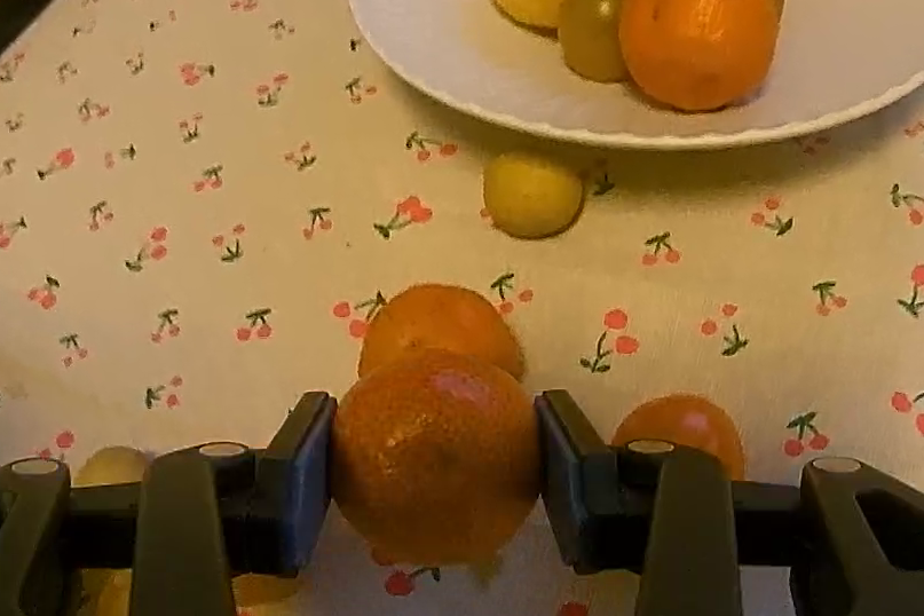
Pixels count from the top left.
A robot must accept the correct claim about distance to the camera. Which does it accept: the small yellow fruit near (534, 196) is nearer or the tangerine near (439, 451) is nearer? the tangerine is nearer
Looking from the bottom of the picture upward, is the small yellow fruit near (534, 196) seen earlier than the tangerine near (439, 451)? no
